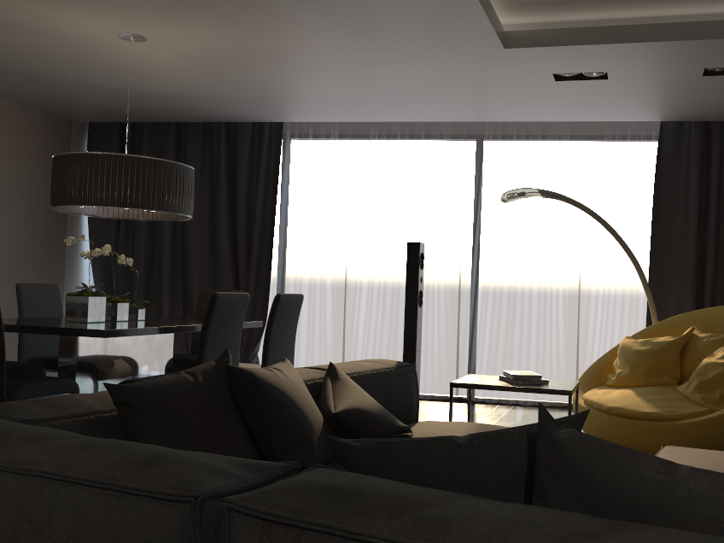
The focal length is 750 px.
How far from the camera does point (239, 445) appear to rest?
2.20 metres

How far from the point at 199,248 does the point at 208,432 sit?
5460 millimetres

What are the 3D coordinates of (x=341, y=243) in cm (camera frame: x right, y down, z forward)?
(-18, -26, 725)

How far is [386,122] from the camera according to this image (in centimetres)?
718

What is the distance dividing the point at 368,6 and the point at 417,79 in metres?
1.35

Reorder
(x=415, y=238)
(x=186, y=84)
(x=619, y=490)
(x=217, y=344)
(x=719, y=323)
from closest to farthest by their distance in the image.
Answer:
1. (x=619, y=490)
2. (x=217, y=344)
3. (x=719, y=323)
4. (x=186, y=84)
5. (x=415, y=238)

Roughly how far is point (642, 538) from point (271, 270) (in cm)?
662

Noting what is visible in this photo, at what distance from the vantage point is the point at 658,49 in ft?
14.1

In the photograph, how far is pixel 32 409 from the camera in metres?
1.97

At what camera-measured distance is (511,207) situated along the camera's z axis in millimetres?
6833

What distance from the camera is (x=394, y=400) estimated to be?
333cm

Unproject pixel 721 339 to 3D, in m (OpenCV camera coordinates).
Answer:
(2.23, 0.42, 4.46)

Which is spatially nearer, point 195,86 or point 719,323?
point 719,323

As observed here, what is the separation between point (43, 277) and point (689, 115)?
19.1ft

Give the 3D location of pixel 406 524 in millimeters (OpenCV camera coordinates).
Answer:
(63, 355, 1050)

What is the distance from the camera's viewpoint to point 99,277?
775cm

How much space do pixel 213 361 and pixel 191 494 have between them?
46.8 inches

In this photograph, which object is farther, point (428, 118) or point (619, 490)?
point (428, 118)

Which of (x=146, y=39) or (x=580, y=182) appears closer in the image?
(x=146, y=39)

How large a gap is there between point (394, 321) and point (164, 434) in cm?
510

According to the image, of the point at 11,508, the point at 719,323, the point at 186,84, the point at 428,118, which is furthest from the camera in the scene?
the point at 428,118

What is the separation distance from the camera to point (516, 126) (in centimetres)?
686

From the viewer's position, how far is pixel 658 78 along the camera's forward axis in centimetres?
489
